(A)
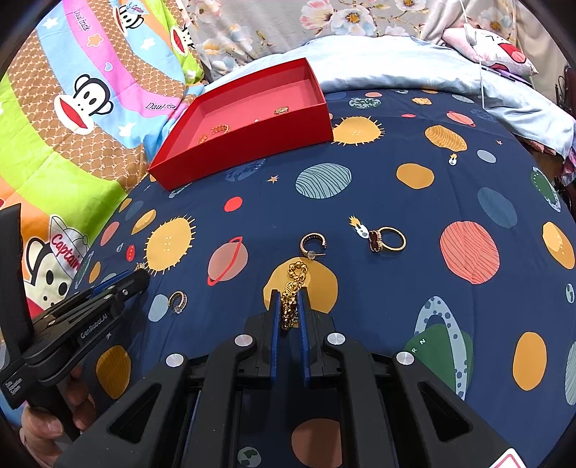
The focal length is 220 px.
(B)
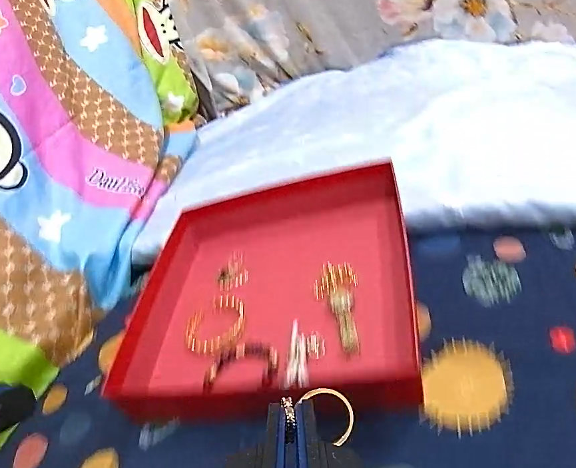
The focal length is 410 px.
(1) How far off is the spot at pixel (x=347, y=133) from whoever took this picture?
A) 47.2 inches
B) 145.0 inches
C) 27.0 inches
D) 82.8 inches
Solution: C
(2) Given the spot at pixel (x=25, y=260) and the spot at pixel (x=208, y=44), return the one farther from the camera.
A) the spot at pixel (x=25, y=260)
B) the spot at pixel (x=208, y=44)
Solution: B
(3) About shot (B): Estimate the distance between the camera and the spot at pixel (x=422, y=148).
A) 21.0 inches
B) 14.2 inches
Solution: A
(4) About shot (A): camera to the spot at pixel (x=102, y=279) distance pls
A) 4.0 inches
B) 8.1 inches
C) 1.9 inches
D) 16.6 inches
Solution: B
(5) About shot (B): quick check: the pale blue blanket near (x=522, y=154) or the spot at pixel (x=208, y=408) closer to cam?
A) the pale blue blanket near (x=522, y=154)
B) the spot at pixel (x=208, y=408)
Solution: B
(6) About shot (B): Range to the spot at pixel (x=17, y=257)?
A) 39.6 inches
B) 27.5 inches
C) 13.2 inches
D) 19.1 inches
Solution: D
